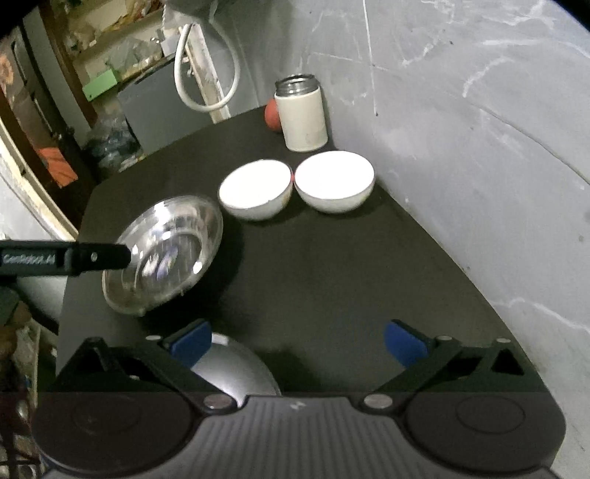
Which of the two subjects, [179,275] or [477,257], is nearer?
[477,257]

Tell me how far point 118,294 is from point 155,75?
1054 mm

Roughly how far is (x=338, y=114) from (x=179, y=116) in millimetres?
989

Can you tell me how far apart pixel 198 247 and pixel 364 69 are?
0.26 m

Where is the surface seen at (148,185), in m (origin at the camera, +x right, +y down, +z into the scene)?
(-0.275, -0.128, 0.434)

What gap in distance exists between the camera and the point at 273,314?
0.773ft

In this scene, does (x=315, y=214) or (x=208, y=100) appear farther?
(x=208, y=100)

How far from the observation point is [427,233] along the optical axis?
0.848ft

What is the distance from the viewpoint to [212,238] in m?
0.26

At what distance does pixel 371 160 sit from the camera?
12.52 inches

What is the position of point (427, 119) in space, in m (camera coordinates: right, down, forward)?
(0.108, -0.114, 0.190)

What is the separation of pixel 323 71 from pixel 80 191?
1.66m

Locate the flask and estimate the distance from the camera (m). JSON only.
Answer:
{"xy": [302, 114], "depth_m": 0.345}

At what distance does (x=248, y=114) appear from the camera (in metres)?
0.54

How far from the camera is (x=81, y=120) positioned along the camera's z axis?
52.73 inches

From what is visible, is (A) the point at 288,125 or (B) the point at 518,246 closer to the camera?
(B) the point at 518,246

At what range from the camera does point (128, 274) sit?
280 millimetres

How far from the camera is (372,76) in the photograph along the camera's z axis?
0.23 m
